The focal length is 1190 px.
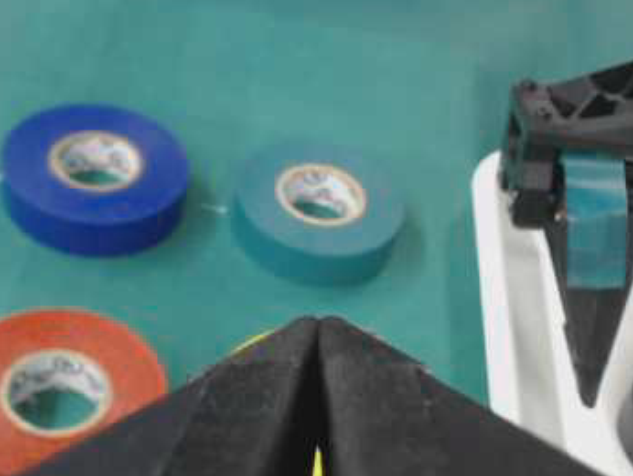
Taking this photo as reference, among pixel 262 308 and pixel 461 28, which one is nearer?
pixel 262 308

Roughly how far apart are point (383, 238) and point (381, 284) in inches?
0.78

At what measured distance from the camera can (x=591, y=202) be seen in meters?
0.348

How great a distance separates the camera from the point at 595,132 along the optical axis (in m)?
0.349

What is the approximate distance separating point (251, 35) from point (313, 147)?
0.361 feet

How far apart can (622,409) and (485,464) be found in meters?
0.381

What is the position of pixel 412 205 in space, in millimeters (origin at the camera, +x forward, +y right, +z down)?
(533, 43, -14)

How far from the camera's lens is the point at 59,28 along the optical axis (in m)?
0.585

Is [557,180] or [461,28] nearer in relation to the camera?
[557,180]

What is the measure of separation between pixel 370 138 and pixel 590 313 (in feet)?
0.656

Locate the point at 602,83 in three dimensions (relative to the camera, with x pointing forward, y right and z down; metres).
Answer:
(0.378, 0.090, -0.049)

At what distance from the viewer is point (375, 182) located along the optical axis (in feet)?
1.688

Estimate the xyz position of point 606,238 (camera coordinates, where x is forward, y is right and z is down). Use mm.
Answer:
(349, 85, 0)

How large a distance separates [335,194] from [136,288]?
0.314 ft

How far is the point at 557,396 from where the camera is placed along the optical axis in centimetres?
46.2

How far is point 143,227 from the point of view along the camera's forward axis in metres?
0.473

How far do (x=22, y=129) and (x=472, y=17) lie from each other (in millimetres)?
276

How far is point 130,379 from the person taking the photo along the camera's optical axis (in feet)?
1.328

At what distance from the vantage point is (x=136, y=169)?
19.32 inches

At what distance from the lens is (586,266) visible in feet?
1.168

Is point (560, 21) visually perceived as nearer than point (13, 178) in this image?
No
